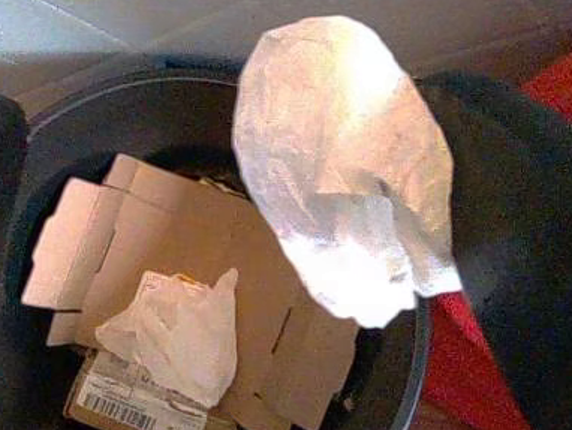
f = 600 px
<question>Guess the length of the crumpled white paper wad. Measure in centimeters.</question>
<answer>around 5.0 centimetres</answer>
<question>How much jaw opening does the crumpled white paper wad require in centimeters?</question>
<answer>around 3.2 centimetres</answer>
<question>Which object, the bin or the crumpled white paper wad, has more distance to the camera?</question>
<answer>the bin</answer>
